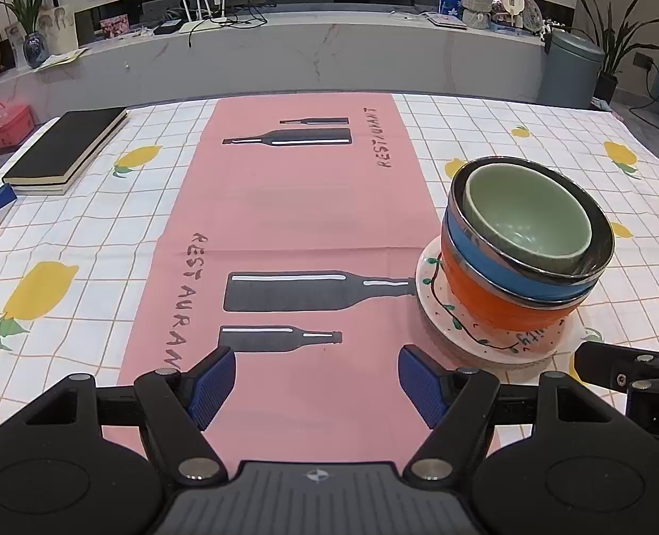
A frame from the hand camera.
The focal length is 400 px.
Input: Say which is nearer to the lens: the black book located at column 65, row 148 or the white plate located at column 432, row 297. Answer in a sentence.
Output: Of the two, the black book located at column 65, row 148 and the white plate located at column 432, row 297, the one nearest the camera is the white plate.
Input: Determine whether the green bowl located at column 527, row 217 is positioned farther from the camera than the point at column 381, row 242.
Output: Nope
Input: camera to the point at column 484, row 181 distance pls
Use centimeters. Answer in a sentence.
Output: Looking through the camera, the point at column 484, row 181 is about 26.6 centimeters away.
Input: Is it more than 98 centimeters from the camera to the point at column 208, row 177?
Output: Nope
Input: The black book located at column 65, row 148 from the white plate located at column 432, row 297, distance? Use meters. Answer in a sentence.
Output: The actual distance between the black book located at column 65, row 148 and the white plate located at column 432, row 297 is close to 0.549 meters.
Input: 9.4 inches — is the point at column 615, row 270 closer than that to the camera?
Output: Nope
